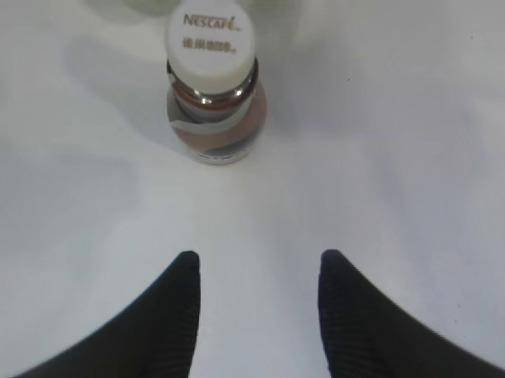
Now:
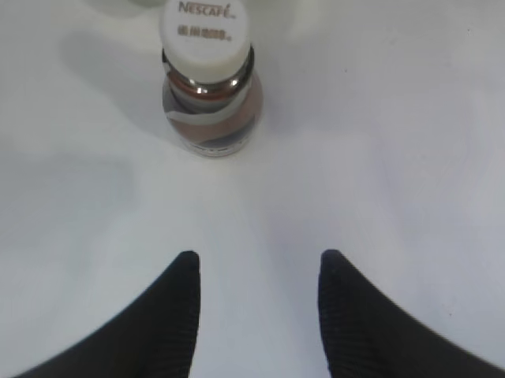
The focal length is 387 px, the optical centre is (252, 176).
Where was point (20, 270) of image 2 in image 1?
[25, 278]
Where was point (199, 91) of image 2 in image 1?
[203, 102]
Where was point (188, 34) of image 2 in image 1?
[193, 46]
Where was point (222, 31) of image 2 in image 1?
[227, 44]
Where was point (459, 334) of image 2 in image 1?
[464, 342]
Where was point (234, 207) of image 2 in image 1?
[238, 214]
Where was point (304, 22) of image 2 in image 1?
[307, 30]
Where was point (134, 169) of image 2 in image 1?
[138, 177]
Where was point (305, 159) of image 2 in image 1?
[309, 166]
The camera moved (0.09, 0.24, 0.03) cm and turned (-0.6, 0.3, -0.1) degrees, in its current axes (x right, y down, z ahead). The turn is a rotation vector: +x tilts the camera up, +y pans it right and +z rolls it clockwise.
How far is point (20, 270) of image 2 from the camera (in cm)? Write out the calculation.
In image 1: (25, 278)
Lens distortion: small
With the camera's turn undone = (25, 278) rotated by (0.6, -0.3, 0.1) degrees = (23, 274)
Shift in y = 274 - 270 = 4 px, too small to triangulate
Depth ~ 27.8 cm
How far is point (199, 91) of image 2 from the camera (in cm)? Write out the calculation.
In image 1: (203, 102)
Lens distortion: small
With the camera's turn undone = (203, 102) rotated by (0.6, -0.3, 0.1) degrees = (201, 98)
Shift in y = 98 - 91 = 7 px, too small to triangulate
Depth ~ 16.1 cm
